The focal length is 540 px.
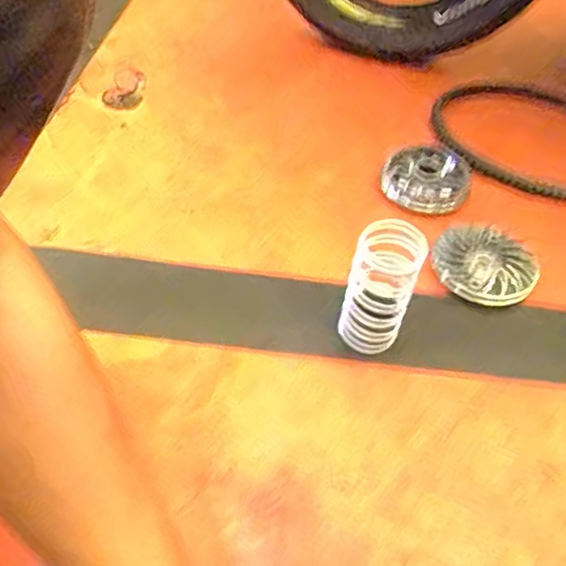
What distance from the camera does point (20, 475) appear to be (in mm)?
248

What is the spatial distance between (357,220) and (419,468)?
394 mm

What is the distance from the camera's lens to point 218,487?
1.452ft

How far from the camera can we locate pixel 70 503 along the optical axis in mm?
254

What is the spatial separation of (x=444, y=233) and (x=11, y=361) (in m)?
0.526

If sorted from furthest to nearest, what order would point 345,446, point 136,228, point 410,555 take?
point 136,228, point 345,446, point 410,555

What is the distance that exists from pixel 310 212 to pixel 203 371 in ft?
1.277

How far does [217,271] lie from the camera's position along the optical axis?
609 millimetres

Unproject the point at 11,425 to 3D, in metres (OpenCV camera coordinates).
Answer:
(-0.122, 0.064, 0.244)

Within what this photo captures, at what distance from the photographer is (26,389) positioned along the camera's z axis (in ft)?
0.807

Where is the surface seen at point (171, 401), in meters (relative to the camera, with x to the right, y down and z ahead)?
(-0.099, 0.105, 0.482)

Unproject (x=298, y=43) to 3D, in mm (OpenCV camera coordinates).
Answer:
(27, -409, 929)

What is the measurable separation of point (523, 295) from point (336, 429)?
25.6 centimetres

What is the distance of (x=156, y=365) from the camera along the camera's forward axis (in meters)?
0.500

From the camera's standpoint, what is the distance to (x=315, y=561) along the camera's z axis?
16.37 inches

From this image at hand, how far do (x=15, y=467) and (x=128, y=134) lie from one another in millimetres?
590

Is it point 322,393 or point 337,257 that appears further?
point 337,257

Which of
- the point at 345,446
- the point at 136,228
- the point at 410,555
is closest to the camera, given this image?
the point at 410,555

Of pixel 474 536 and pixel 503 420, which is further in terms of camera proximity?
pixel 503 420

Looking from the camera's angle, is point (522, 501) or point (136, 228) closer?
point (522, 501)

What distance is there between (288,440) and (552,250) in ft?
1.690

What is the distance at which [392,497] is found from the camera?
1.478ft

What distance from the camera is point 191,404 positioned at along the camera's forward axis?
48.5 cm
